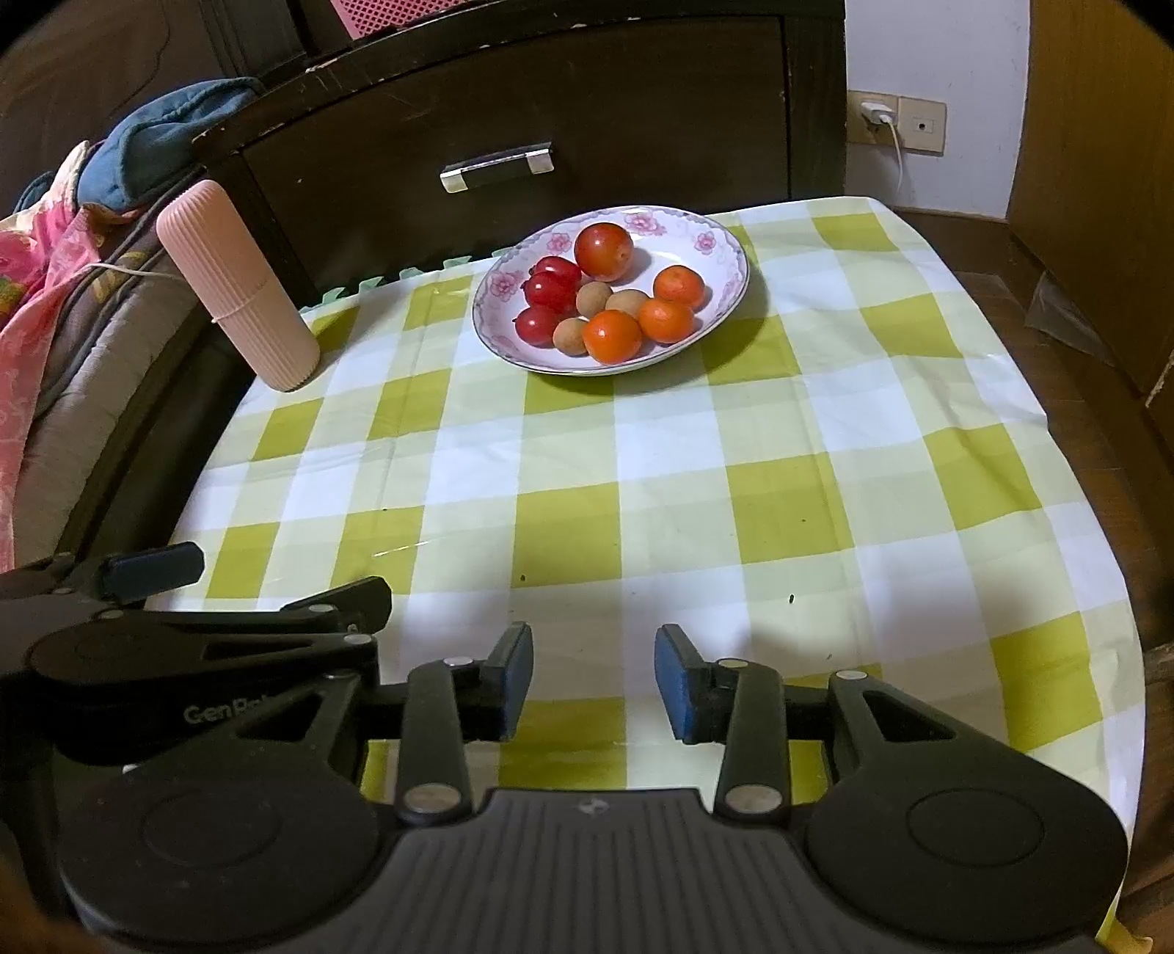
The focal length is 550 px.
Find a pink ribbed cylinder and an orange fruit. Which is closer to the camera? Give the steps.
Pink ribbed cylinder: at (202, 230), depth ≈ 26.1 cm
Orange fruit: at (613, 339), depth ≈ 30.1 cm
Compare the depths: 26.1 < 30.1
Closer: pink ribbed cylinder
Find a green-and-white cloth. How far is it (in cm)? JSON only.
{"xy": [845, 481], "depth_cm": 25.6}
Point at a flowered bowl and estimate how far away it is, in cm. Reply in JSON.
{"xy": [666, 236], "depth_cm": 36.7}
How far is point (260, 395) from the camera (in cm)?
40.6
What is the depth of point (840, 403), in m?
0.279
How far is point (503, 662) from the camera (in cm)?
10.9
